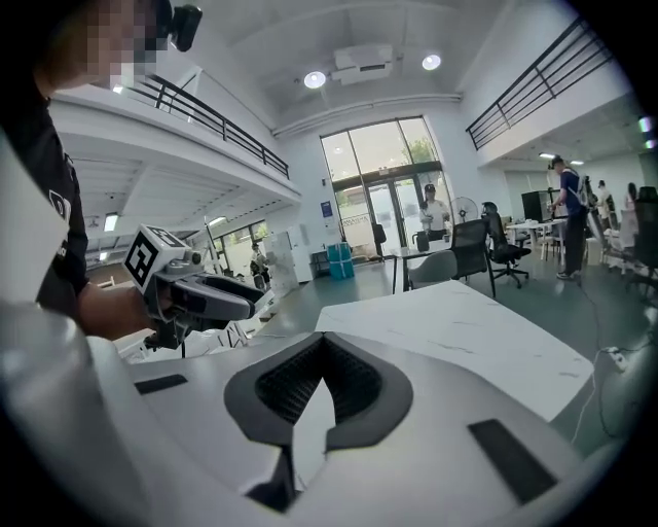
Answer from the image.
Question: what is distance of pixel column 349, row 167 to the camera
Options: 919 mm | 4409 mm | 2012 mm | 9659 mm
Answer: 4409 mm

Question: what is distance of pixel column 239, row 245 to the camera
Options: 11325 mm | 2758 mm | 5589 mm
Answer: 5589 mm

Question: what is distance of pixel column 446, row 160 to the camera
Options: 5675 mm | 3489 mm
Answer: 3489 mm

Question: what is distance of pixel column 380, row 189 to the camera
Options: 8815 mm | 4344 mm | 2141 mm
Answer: 4344 mm

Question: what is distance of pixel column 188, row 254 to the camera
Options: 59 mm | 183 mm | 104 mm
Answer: 183 mm

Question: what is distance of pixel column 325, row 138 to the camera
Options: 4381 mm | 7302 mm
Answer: 4381 mm

